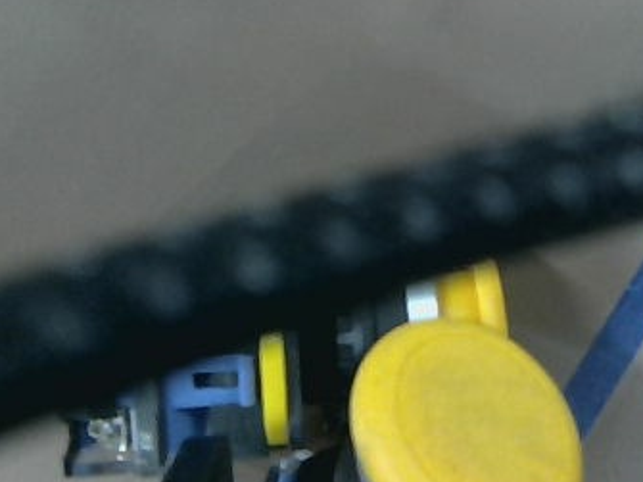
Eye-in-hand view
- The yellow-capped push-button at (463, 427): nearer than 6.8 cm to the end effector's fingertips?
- Yes
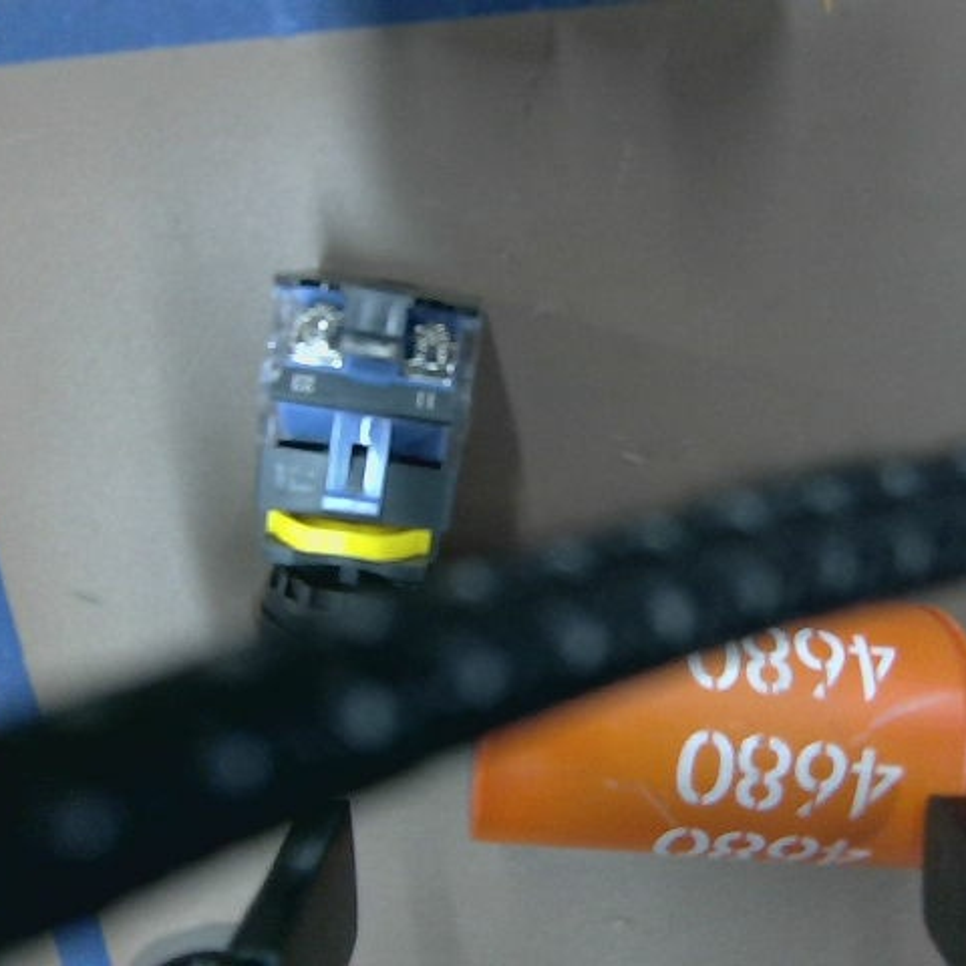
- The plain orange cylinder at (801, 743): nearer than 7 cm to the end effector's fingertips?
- Yes
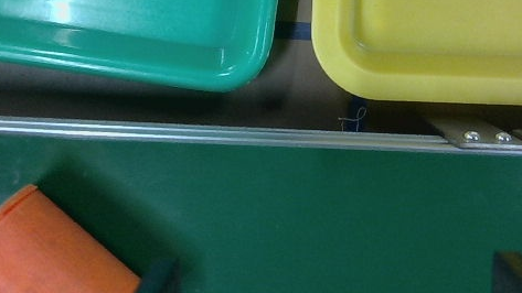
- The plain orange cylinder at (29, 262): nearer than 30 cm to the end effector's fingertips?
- Yes
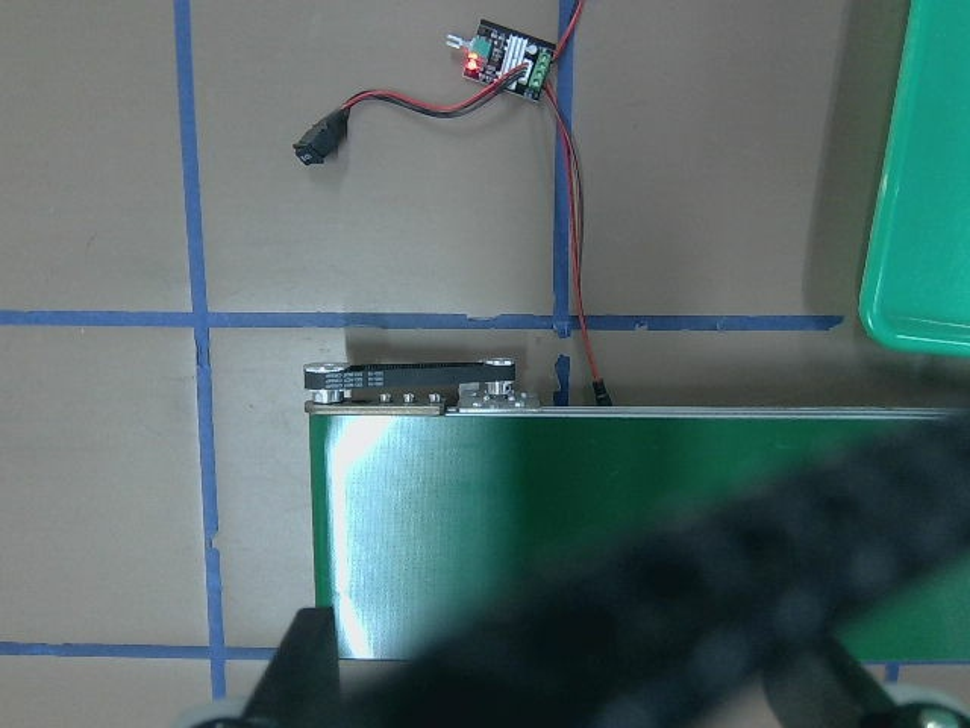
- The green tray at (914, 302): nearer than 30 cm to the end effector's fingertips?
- No
